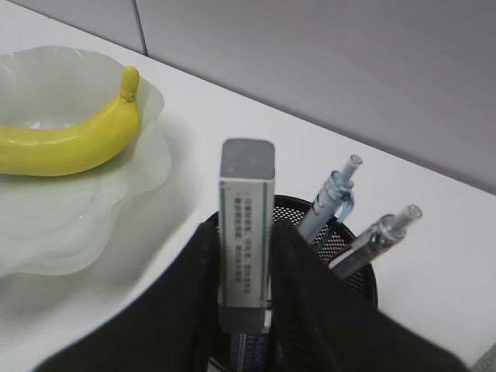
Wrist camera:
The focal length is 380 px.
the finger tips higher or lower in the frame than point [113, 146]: lower
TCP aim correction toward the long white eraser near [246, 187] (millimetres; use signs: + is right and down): 0, -25
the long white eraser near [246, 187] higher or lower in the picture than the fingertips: higher
